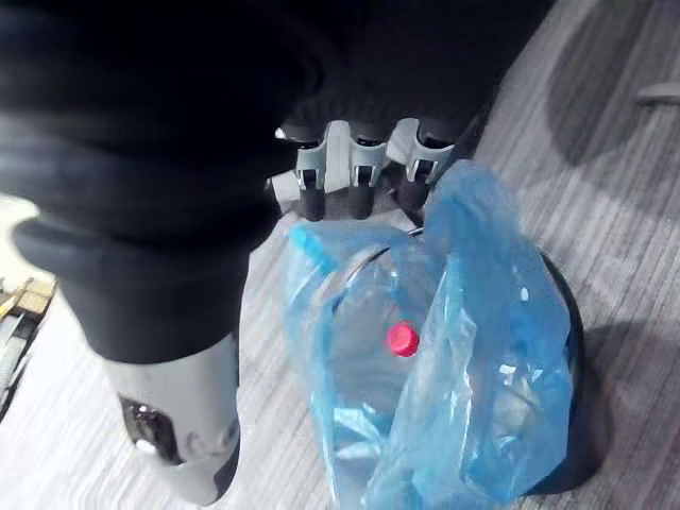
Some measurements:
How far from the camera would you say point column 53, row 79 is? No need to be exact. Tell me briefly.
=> Somewhere near 4 cm.
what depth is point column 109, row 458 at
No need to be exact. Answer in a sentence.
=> Point column 109, row 458 sits about 79 cm away.
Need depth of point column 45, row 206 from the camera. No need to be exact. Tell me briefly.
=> Depth: 5 cm.
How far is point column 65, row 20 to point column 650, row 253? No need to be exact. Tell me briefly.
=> Around 53 cm, point to point.
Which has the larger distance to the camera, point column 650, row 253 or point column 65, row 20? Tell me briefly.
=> Probably point column 650, row 253.
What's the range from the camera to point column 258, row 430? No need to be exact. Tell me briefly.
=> Maybe 66 cm.
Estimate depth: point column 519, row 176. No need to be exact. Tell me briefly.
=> Estimated at 53 cm.
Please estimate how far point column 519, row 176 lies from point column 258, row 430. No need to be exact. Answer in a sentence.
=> That's roughly 69 cm.
